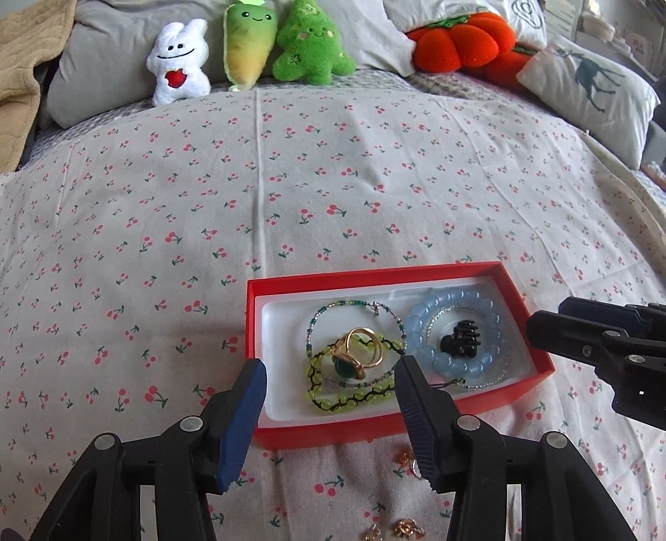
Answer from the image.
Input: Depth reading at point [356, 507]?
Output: approx. 14.9 centimetres
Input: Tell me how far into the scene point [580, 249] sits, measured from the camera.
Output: approx. 28.7 centimetres
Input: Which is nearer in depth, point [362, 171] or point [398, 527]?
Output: point [398, 527]
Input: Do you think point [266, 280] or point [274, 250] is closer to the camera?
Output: point [266, 280]
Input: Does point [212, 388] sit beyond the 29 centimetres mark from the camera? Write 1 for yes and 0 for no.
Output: 0
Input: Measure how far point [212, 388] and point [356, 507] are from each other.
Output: approx. 12.2 centimetres
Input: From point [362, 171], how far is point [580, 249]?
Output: approx. 29.0 centimetres
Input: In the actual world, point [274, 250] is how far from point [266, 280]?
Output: approx. 8.4 centimetres
